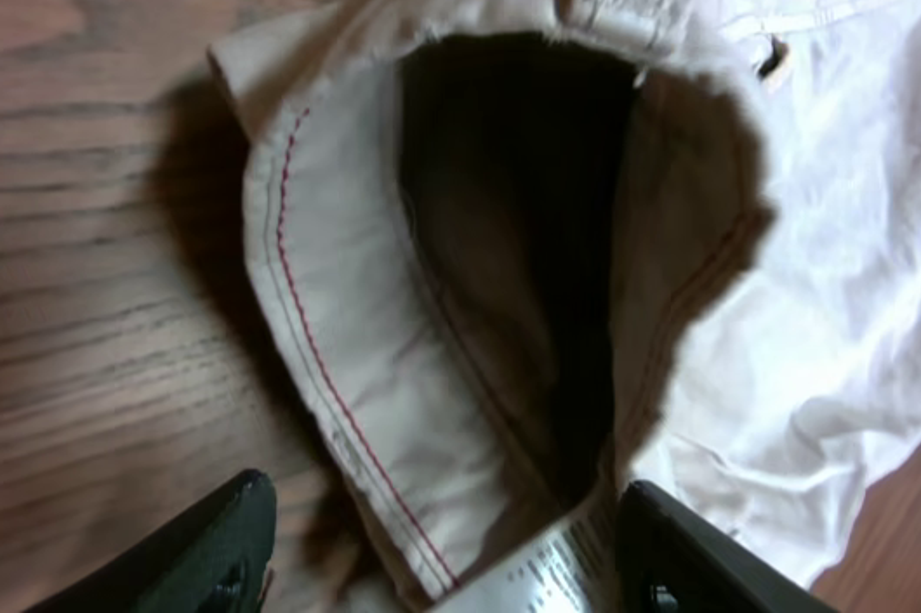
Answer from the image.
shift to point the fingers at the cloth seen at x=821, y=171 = Right: 0.17 meters and up: 0.01 meters.
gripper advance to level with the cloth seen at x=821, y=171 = 0.19 meters.
